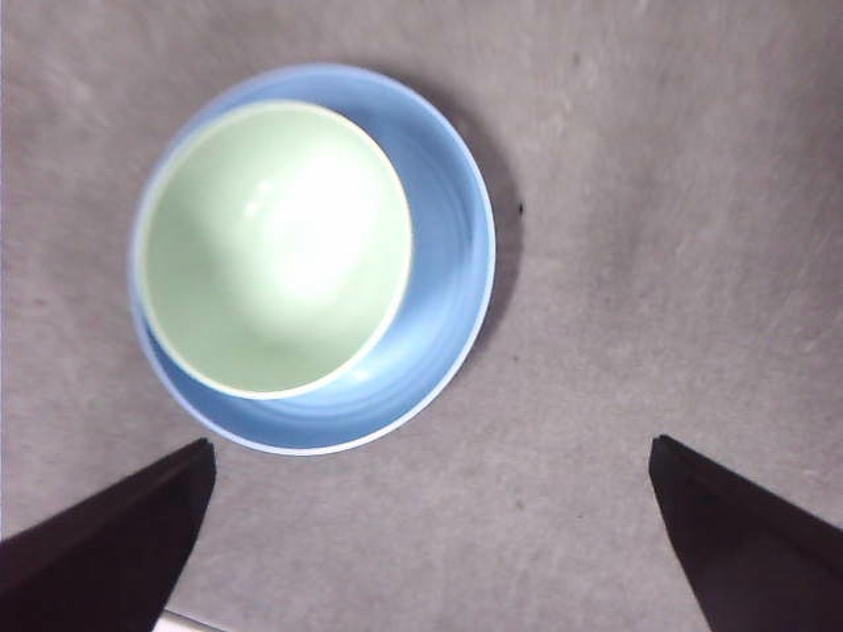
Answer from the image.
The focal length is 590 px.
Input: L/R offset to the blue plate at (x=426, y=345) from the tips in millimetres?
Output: 4 mm to the left, more or less.
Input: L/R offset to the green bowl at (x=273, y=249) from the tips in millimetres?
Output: 88 mm to the left, more or less.
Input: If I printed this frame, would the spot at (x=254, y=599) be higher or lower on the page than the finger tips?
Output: In the frame, the spot at (x=254, y=599) appears lower than the finger tips.
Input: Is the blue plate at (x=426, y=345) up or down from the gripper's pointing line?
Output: The gripper should go down.
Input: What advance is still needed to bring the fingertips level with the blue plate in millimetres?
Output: Around 172 mm forward.
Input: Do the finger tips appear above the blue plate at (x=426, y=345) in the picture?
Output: No.
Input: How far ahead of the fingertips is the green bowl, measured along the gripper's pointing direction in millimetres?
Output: 216 mm along the approach axis.
